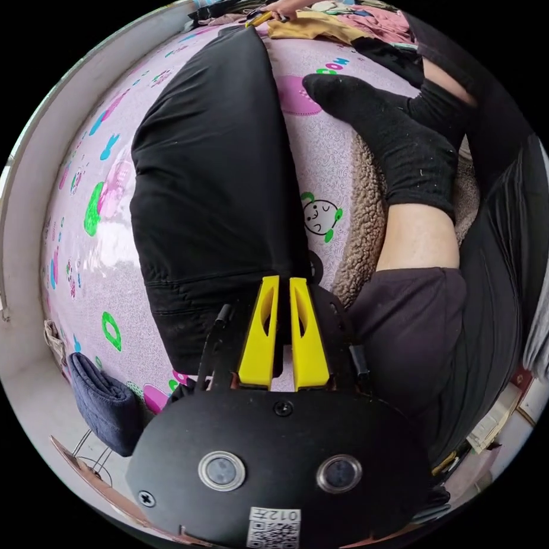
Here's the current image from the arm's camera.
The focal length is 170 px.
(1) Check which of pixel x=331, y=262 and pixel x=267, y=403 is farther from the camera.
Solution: Pixel x=331, y=262
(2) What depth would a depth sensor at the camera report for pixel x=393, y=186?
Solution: 144 millimeters
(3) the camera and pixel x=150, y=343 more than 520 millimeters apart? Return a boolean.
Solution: False
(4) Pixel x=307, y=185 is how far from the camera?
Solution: 204 millimeters
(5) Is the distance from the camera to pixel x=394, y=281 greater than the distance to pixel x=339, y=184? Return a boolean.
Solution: False
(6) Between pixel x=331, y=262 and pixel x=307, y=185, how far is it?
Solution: 108 millimeters
